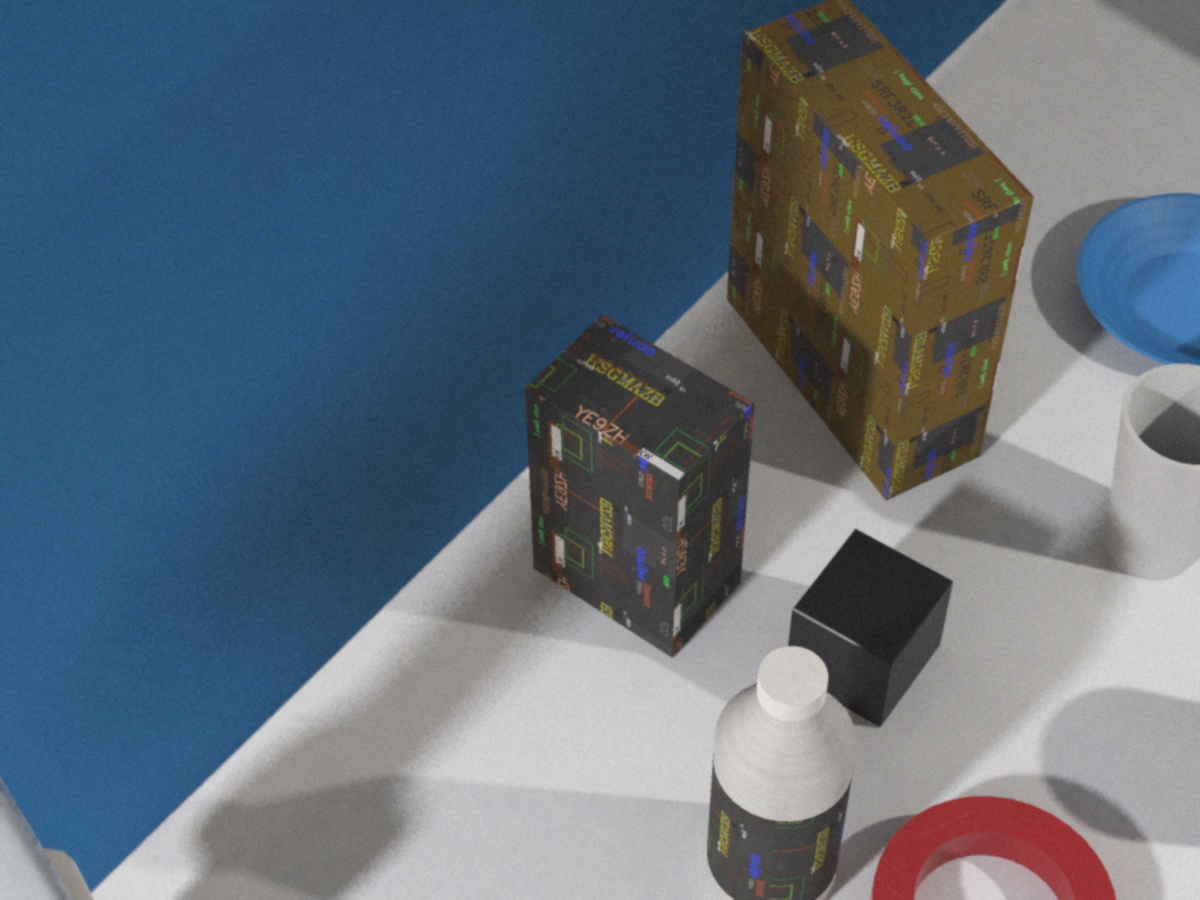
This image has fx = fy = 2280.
Tell me whether the cup at pixel <1154, 482> is closer to the camera than the bottle at pixel <780, 784>. Return a boolean. false
Not the pixel distance, the real one: how far is the box at pixel <871, 623> from the cup at pixel <1154, 482>, in centimetres? about 16 cm
Is the box at pixel <871, 623> in excess of 86 cm from the lens? Return a boolean. true
Does point <97, 176> fall at a range of less than 130 cm from the camera? Return a boolean. false
For this image, determine the depth of point <868, 503>. Give it in centimetres. about 125 cm
Quick one: depth of point <1033, 274>, in centimetres? about 135 cm
